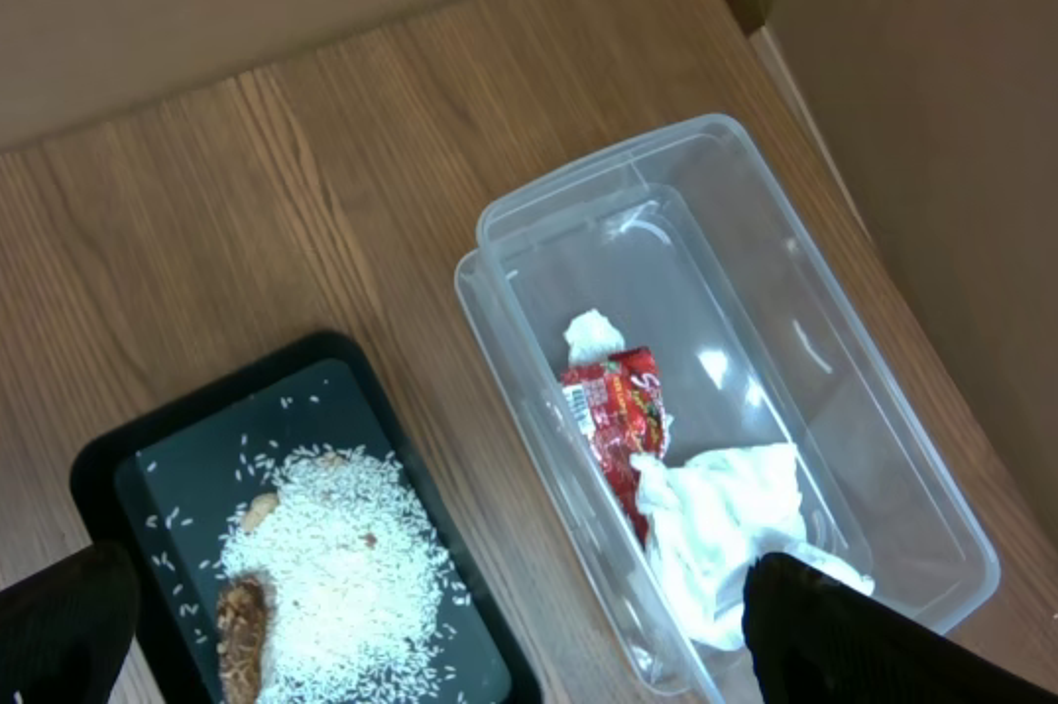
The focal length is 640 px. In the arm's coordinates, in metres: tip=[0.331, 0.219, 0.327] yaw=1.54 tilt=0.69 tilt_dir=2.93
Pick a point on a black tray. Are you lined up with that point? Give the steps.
Black tray: pixel (160, 467)
Spot straight below the gripper: (369, 515)
Offset right in the image ~ -0.133 m
Offset up in the image ~ 0.029 m
Image right, in the arm's axes = (cos(yaw), sin(yaw)) = (cos(1.54), sin(1.54)) = (0.031, 1.000)
Image up, in the arm's axes = (-sin(yaw), cos(yaw)) = (-1.000, 0.031)
Move = offset right * image right + offset up * image up = -0.133 * (0.031, 1.000) + 0.029 * (-1.000, 0.031) = (-0.033, -0.132) m
Target = tip + move = (0.331, 0.219) + (-0.033, -0.132) = (0.298, 0.087) m
Distance to move = sqrt((-0.033)**2 + (-0.132)**2) = 0.136 m
Lined up (within 0.02 m)? 0.136 >= 0.02, so no
